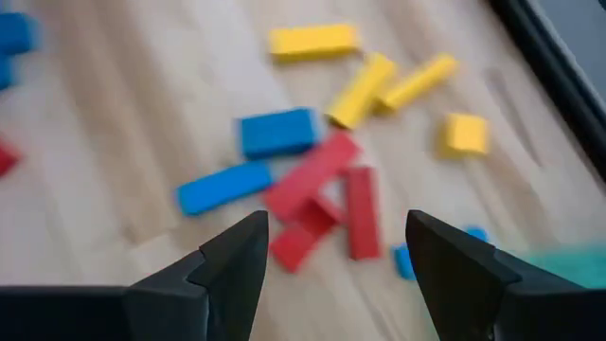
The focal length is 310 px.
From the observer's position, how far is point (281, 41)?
277mm

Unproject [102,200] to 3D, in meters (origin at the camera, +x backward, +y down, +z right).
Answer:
(-0.259, 0.024, -0.176)

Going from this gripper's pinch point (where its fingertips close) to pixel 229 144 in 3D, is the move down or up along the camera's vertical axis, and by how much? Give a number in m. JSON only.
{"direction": "up", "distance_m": 0.044}

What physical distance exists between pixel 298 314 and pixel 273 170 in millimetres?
123

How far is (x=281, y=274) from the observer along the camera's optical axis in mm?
255

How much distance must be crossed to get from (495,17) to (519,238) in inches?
8.67

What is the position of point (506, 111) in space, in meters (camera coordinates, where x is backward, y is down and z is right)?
(-0.292, -0.059, 0.189)

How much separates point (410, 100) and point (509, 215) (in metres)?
0.137

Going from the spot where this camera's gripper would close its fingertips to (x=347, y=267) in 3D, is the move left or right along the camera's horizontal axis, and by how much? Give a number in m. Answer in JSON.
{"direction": "right", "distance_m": 0.021}

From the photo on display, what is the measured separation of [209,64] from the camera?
0.286m

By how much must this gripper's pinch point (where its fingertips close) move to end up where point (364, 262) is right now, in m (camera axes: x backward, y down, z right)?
(-0.151, 0.058, 0.036)

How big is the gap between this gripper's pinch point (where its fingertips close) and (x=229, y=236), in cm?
4.2

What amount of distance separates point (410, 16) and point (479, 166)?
16.3 centimetres

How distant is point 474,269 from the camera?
0.067m

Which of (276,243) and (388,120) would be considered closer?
(276,243)

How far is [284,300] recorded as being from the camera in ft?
0.824

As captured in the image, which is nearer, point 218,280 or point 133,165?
point 218,280

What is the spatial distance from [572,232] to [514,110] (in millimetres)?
122

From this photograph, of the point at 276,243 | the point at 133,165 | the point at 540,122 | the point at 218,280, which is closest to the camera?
the point at 218,280

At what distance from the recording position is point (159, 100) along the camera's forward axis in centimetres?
27.8

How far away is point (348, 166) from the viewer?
0.270 m

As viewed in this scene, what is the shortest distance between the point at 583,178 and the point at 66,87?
19.05 inches

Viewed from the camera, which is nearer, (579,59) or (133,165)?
(133,165)

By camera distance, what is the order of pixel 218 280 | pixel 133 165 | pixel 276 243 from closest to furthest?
pixel 218 280 → pixel 276 243 → pixel 133 165

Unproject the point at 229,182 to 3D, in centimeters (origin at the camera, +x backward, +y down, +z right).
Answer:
(-25.0, 0.8, -6.5)

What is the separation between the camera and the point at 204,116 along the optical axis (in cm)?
27.7

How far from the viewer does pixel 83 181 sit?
0.261m
